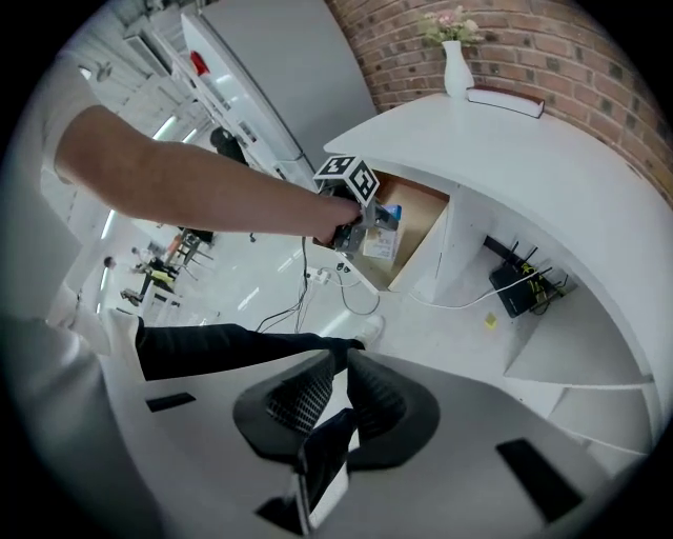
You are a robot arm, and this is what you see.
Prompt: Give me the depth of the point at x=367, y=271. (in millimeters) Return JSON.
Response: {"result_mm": 436}

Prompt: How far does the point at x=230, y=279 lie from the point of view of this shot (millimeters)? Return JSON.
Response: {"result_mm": 1857}

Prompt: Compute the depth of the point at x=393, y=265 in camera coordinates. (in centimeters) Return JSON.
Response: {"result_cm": 47.1}

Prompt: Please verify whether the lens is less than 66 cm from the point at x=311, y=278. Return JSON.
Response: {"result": false}

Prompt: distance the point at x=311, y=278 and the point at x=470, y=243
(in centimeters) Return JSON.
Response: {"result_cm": 104.6}

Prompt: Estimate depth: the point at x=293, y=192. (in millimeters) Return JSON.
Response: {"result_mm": 195}

